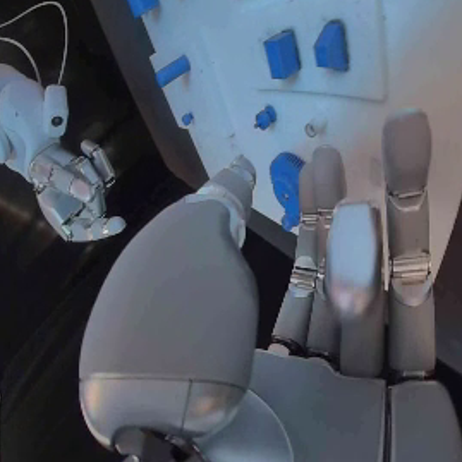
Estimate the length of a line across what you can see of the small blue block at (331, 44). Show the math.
Real size ≈ 2.3 cm
Edges: (331, 21), (331, 67)
Size in pixels = 67 − 21 = 46 px
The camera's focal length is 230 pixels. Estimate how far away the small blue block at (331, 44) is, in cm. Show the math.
Distance from the camera = focal length × real size ÷ size in pixels = 230 × 2.3 ÷ 46 = 11.5 cm
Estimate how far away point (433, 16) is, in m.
0.077
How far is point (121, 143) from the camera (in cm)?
98.0
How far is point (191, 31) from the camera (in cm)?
21.8
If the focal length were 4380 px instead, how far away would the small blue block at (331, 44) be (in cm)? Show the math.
Distance from the camera = focal length × real size ÷ size in pixels = 4380 × 2.3 ÷ 46 = 219.0 cm
